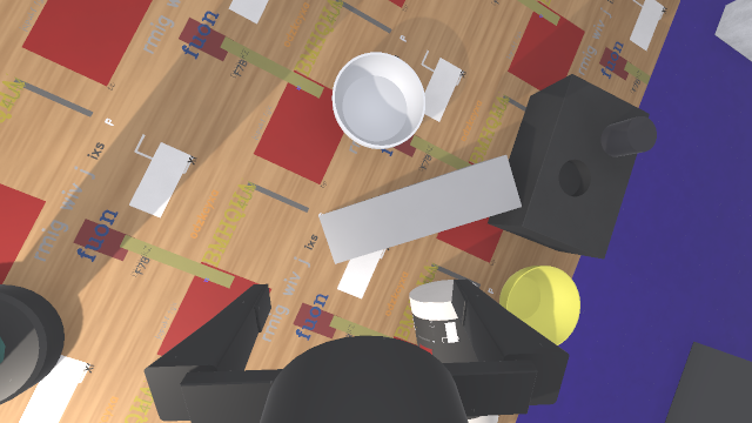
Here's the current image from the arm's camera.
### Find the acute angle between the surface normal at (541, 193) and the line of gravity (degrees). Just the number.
1

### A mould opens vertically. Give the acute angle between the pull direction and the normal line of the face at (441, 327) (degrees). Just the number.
32

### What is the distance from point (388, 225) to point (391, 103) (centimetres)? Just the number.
11.6

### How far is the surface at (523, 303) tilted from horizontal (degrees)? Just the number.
0

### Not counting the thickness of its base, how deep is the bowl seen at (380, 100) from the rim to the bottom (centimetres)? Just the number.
2.3

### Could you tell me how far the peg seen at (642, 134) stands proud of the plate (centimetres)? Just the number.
2.5

